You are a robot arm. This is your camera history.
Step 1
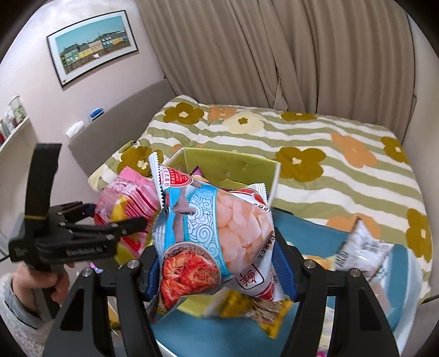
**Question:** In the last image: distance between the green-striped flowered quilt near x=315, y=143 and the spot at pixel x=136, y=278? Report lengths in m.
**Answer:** 0.875 m

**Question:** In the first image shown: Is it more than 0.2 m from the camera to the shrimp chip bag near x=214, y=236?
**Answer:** Nope

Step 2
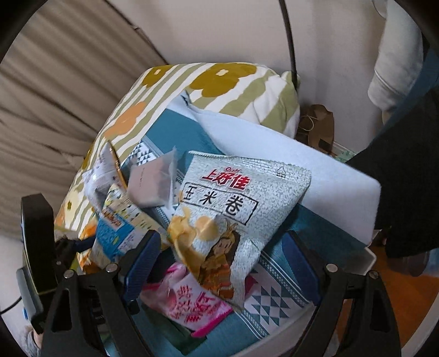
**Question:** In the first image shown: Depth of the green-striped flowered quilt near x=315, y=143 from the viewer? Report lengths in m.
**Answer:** 0.721 m

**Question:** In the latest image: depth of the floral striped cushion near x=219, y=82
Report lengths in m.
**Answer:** 0.547 m

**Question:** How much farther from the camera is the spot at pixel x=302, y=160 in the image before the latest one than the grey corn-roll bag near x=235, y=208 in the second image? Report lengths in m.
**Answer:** 0.555 m

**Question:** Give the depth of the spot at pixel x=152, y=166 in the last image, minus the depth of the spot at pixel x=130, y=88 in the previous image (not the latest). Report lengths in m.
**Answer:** -0.806 m

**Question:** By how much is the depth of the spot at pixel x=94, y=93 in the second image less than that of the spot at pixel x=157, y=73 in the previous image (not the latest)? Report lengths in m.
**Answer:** 0.303 m

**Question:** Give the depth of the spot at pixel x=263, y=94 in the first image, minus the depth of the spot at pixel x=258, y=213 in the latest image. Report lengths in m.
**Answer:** 0.991 m

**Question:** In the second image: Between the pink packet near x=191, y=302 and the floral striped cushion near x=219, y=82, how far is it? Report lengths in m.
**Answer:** 0.653 m

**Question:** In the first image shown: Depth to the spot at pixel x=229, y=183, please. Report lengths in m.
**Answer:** 0.408 m

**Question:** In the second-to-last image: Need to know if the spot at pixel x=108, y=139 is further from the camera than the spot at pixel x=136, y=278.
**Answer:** Yep

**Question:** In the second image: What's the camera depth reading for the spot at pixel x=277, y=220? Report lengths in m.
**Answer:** 0.124 m

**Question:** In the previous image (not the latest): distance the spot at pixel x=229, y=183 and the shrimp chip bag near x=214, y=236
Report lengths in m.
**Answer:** 0.328 m

